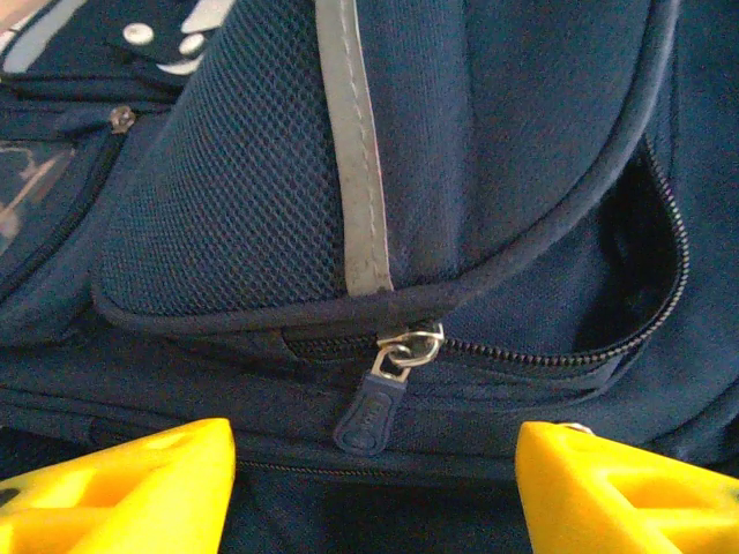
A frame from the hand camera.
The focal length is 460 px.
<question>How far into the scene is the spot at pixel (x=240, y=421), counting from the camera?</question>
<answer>Approximately 0.127 meters.</answer>
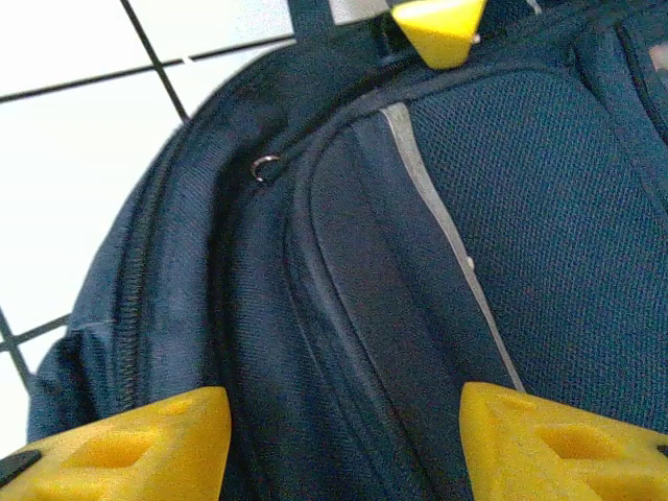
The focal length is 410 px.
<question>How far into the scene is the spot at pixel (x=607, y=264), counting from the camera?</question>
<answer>Approximately 0.161 meters.</answer>
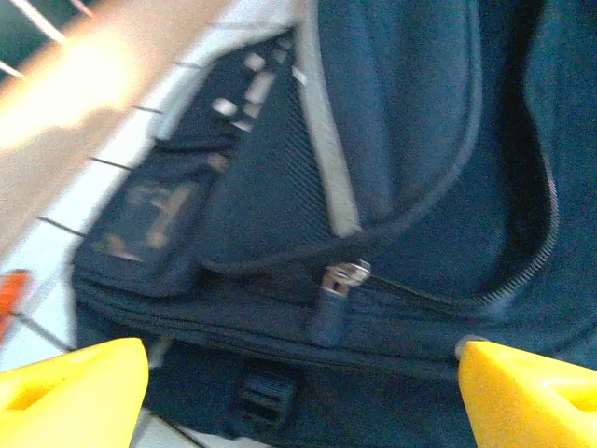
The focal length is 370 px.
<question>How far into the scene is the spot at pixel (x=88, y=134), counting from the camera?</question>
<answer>Approximately 0.519 meters.</answer>
